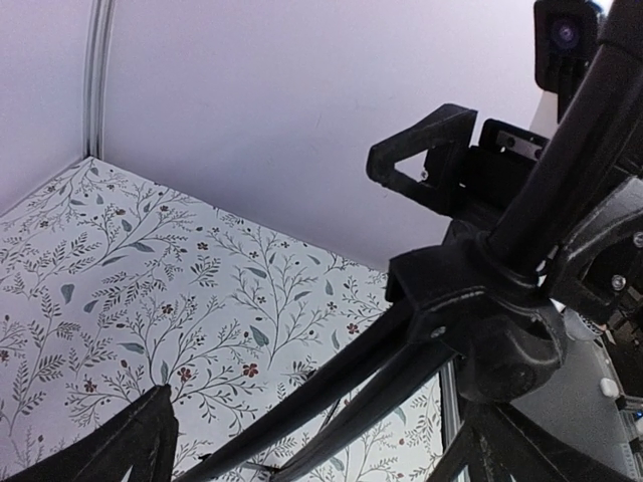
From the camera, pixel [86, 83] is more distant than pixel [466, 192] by 293 mm.
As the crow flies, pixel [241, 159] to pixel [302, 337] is 318 mm.
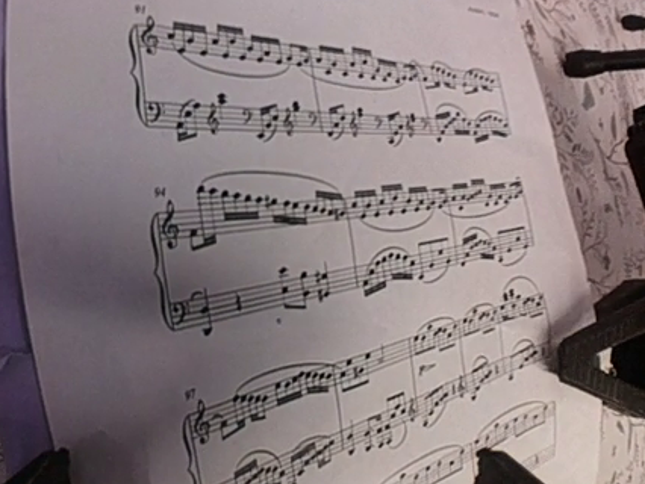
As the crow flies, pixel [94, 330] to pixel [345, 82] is 106 mm.
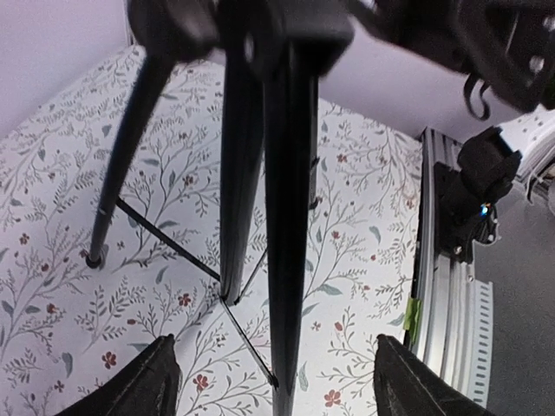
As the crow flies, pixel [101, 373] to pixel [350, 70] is 622 mm.
